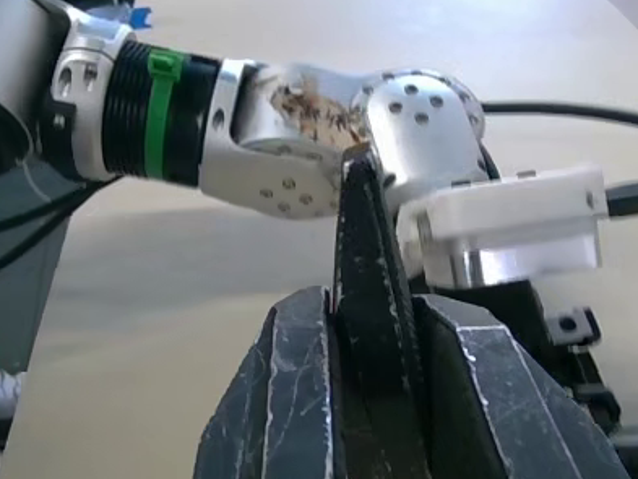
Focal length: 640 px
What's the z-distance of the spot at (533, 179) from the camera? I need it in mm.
About 153 mm.
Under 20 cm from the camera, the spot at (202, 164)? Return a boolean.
false
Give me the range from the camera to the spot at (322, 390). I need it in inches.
Somewhere near 2.7 in.
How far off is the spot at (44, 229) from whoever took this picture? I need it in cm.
I'd estimate 31.9 cm.
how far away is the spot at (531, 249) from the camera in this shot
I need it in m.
I'd say 0.153 m.
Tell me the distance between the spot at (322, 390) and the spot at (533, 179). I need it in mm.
It's about 103 mm.
